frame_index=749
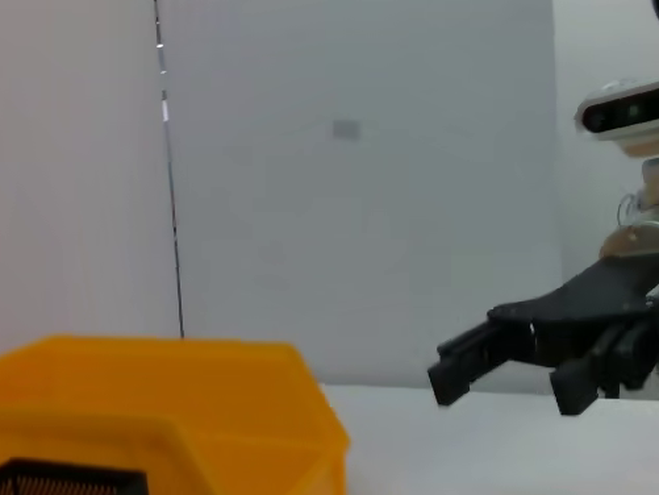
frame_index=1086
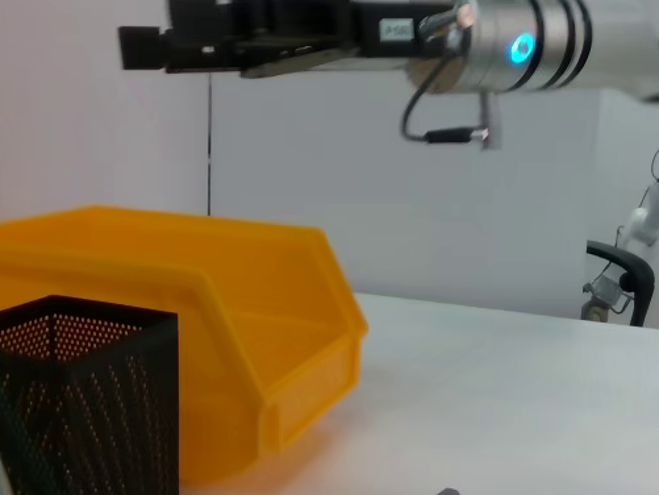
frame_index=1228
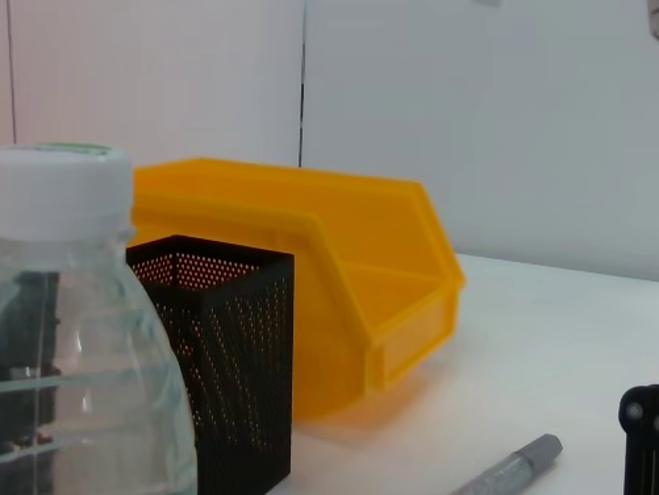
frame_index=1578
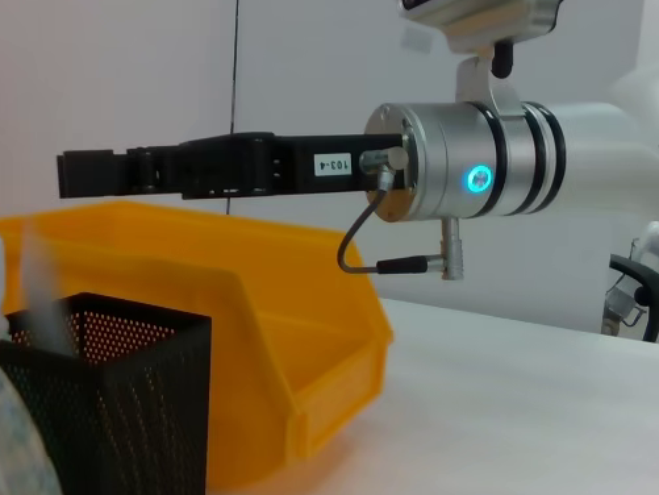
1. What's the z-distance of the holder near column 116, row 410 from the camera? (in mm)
about 289 mm
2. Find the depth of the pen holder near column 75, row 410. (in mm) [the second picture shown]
about 291 mm
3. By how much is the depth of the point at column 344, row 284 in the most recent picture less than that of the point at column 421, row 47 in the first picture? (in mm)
270 mm
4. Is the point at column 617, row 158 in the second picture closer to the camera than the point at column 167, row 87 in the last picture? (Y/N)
N
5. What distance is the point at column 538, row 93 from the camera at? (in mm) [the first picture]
about 745 mm
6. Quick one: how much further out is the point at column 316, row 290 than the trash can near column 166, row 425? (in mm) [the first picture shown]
about 457 mm
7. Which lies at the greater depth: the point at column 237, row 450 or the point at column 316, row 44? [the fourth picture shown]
the point at column 316, row 44
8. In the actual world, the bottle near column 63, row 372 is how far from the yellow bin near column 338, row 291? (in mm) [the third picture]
about 243 mm
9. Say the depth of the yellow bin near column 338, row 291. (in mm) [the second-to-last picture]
about 402 mm
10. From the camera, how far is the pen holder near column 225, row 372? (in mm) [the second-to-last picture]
about 328 mm
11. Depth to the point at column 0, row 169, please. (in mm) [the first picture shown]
about 614 mm
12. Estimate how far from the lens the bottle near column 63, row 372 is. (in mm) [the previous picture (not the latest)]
about 166 mm
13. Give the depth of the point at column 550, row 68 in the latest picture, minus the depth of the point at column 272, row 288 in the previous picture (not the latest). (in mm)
400 mm
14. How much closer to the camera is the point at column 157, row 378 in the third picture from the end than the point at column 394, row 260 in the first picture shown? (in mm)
466 mm
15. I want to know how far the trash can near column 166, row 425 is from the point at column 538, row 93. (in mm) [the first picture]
about 514 mm
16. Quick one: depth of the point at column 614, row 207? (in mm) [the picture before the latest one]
about 782 mm
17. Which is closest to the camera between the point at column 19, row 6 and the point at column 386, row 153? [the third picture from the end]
the point at column 19, row 6
